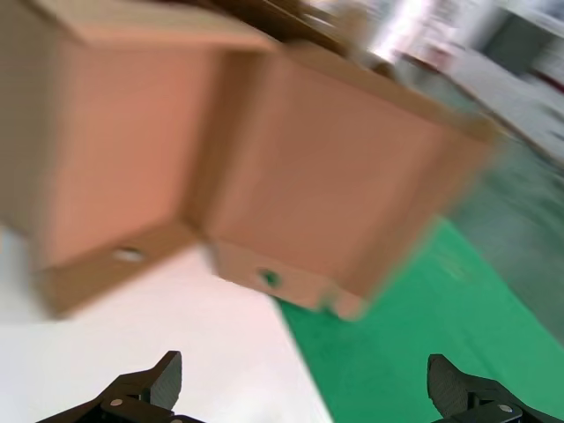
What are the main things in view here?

An open cardboard box, a white surface, a green surface and two black gripper fingers

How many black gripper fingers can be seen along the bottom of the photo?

Two

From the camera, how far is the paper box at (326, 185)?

359 millimeters.

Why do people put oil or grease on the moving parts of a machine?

It reduces friction, so the parts move smoothly and wear out more slowly.

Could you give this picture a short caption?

Open cardboard box above a robot gripper

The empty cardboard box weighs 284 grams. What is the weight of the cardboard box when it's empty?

284 grams

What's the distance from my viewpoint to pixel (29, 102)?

240 millimeters.

